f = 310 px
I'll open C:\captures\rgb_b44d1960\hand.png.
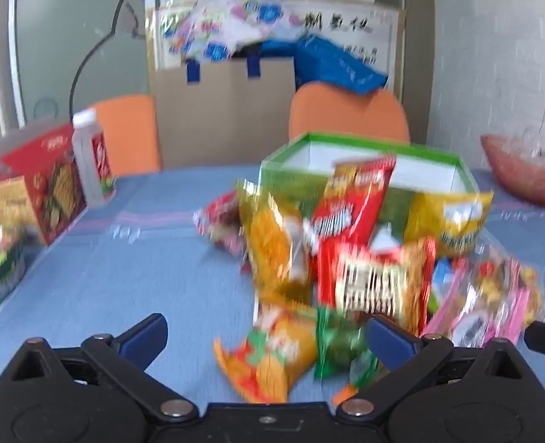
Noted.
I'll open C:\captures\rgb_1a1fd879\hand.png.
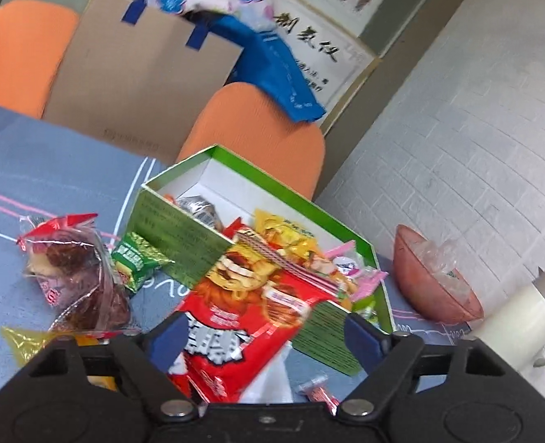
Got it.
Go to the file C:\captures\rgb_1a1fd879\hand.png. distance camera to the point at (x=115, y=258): 8 inches
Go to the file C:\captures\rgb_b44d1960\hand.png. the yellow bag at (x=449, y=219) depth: 10 inches
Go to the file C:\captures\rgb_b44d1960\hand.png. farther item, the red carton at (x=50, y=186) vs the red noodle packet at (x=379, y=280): the red carton
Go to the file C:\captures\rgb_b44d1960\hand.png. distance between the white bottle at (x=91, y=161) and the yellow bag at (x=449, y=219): 19 inches
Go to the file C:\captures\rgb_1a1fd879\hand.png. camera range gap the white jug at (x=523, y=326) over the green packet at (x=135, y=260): 6 inches
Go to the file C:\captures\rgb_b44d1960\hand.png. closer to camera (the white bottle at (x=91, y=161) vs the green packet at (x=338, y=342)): the green packet
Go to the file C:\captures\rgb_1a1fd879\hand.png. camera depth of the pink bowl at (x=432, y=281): 17 inches
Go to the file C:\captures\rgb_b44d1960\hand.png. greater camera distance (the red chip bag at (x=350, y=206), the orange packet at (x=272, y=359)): the red chip bag
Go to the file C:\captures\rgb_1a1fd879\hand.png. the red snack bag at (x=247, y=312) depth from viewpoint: 7 inches
